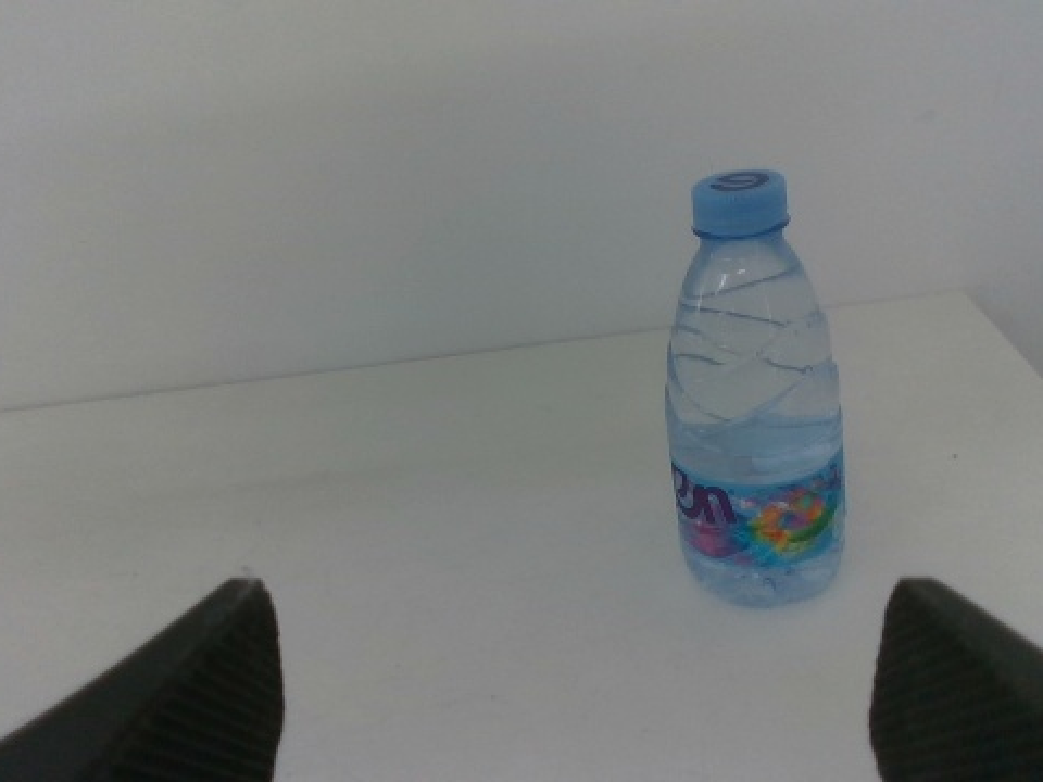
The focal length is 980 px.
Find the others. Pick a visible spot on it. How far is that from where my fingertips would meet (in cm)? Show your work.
Where the fingertips would meet: at (580, 650), depth ≈ 11.9 cm
Others: at (750, 413), depth ≈ 33.5 cm
Forward = object depth − fingertip depth = 33.5 − 11.9 = 21.6 cm
Right of the fingertips ≈ 7.0 cm
Down from the fingertips ≈ -2.3 cm
Distance = √(forward² + right² + down²) = √(21.6² + 7.0² + (-2.3)²) = 22.8 cm
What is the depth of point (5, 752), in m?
0.078
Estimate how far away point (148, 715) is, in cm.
8.4
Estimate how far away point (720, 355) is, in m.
0.331
